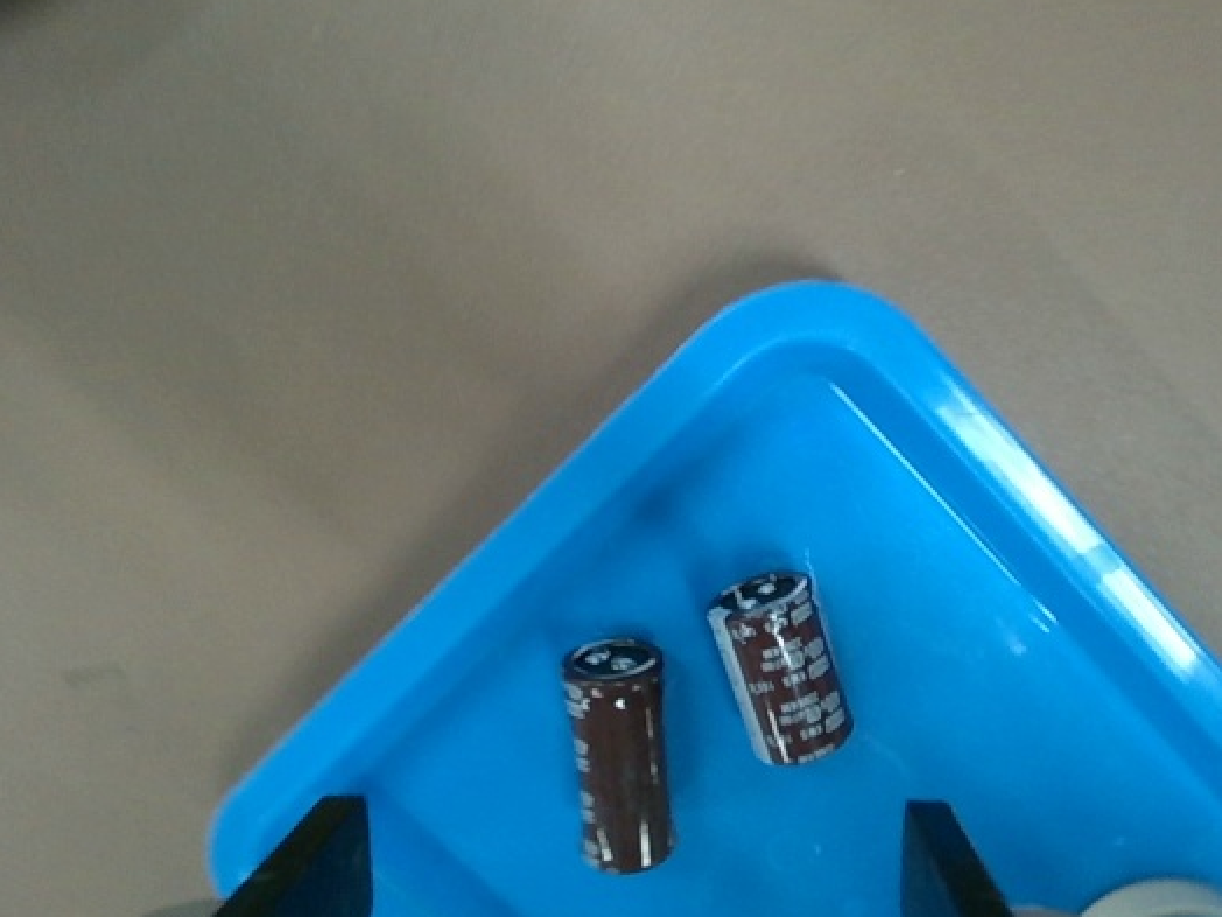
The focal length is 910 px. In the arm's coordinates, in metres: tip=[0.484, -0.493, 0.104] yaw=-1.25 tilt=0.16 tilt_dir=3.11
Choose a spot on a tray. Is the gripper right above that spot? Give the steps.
Tray: pixel (1024, 684)
Where the gripper would land: (677, 632)
Offset right in the image ≈ 0.101 m
Offset up in the image ≈ -0.016 m
Image right, in the arm's axes = (cos(yaw), sin(yaw)) = (cos(-1.25), sin(-1.25)) = (0.315, -0.949)
Image up, in the arm's axes = (-sin(yaw), cos(yaw)) = (0.949, 0.315)
Move = offset right × image right + offset up × image up = 0.101 × (0.315, -0.949) + (-0.016) × (0.949, 0.315) = (0.017, -0.101) m
New position = tip + move = (0.484, -0.493) + (0.017, -0.101) = (0.501, -0.594) m
Distance to move = √(0.017² + (-0.101)²) = 0.102 m
Lined up (within 0.02 m)? 0.102 ≥ 0.02, so no
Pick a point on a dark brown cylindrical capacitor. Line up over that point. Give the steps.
Dark brown cylindrical capacitor: pixel (766, 619)
Where the gripper would land: (677, 632)
Offset right in the image ≈ 0.025 m
Offset up in the image ≈ 0.017 m
Image right, in the arm's axes = (cos(yaw), sin(yaw)) = (cos(-1.25), sin(-1.25)) = (0.315, -0.949)
Image up, in the arm's axes = (-sin(yaw), cos(yaw)) = (0.949, 0.315)
Move = offset right × image right + offset up × image up = 0.025 × (0.315, -0.949) + 0.017 × (0.949, 0.315) = (0.024, -0.018) m
New position = tip + move = (0.484, -0.493) + (0.024, -0.018) = (0.508, -0.511) m
Distance to move = √(0.024² + (-0.018)²) = 0.030 m
Lined up before moving (within 0.02 m)? 0.030 ≥ 0.02, so no
